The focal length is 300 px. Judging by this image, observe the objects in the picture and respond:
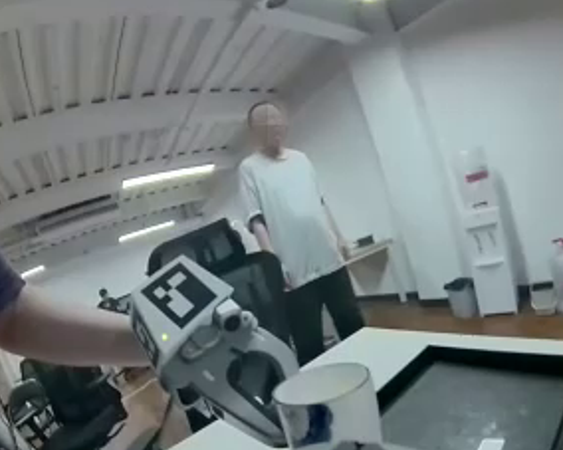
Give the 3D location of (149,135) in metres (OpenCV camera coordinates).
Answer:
(-1.789, -1.228, 4.163)

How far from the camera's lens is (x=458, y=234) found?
2.492m

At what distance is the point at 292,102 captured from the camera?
409.4cm

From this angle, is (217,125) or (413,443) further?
(217,125)

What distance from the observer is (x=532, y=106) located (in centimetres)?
185.0

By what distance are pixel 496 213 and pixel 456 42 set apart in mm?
1582

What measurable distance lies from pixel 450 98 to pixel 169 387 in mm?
2984

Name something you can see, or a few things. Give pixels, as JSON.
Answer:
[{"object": "person", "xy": [286, 230]}]

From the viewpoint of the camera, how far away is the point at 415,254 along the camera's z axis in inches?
113.68

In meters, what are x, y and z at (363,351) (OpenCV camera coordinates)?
(0.157, 0.250, 0.542)

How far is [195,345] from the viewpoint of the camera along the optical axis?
26.5 centimetres

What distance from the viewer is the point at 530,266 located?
2.019 m

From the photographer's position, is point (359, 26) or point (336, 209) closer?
point (359, 26)

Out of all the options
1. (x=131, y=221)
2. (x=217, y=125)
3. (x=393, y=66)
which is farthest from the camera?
(x=131, y=221)

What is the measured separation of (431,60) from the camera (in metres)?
2.489

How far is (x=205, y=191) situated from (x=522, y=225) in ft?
17.505

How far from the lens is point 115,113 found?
3.113 meters

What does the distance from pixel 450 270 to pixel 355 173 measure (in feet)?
5.275
